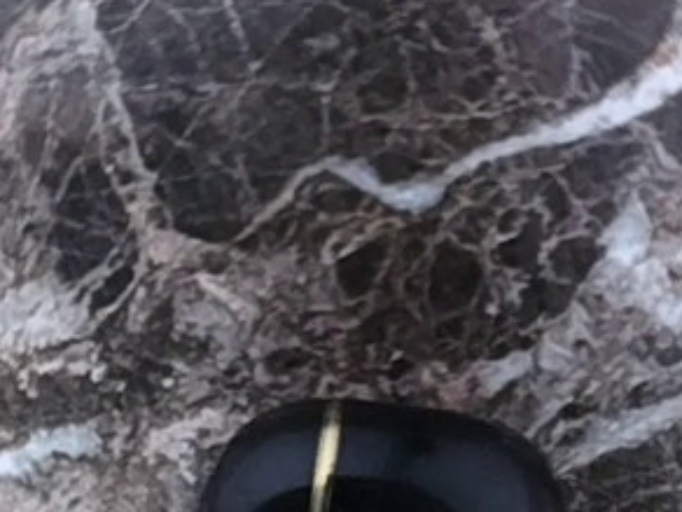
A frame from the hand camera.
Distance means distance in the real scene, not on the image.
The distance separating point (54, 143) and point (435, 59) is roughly 53 mm.
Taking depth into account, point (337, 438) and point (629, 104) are 57 mm apart.
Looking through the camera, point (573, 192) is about 101 mm away.
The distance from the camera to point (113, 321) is 105 mm.
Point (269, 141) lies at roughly 103 mm from the camera.
